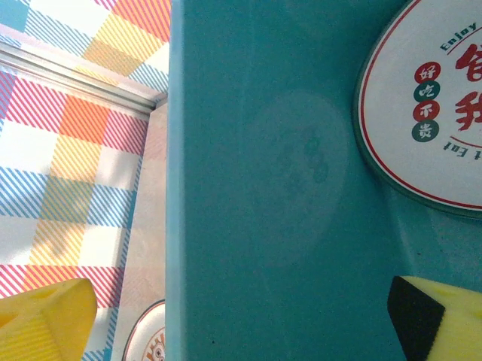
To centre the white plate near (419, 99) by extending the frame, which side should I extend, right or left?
right
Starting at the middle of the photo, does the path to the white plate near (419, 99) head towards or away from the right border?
towards
